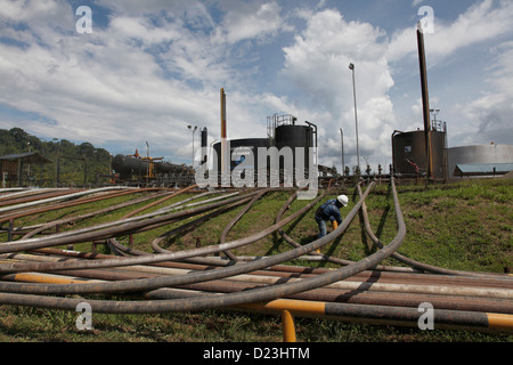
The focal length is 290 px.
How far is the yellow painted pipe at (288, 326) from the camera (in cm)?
254.3
